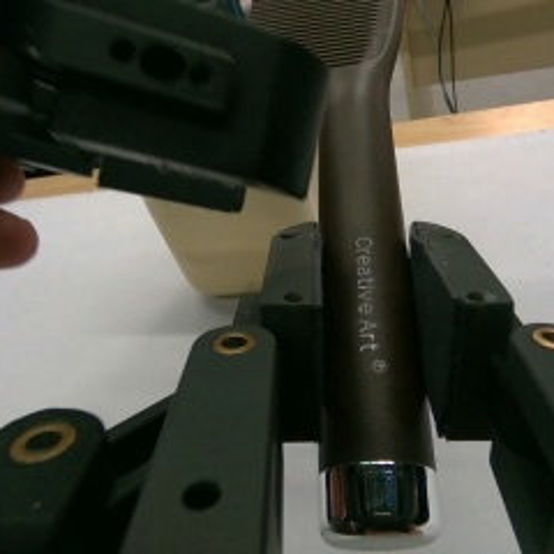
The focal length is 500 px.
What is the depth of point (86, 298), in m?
0.333
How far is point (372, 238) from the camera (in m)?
0.089
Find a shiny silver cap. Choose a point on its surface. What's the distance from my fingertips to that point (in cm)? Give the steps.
Where the fingertips would meet: pixel (369, 306), depth ≈ 11.2 cm
Shiny silver cap: pixel (379, 511), depth ≈ 6.9 cm
Forward = object depth − fingertip depth = 6.9 − 11.2 = -4.3 cm
Right of the fingertips ≈ -0.2 cm
Down from the fingertips ≈ 2.6 cm
Total distance = √(forward² + right² + down²) = √((-4.3)² + (-0.2)² + 2.6²) = 5.0 cm
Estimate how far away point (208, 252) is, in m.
0.263
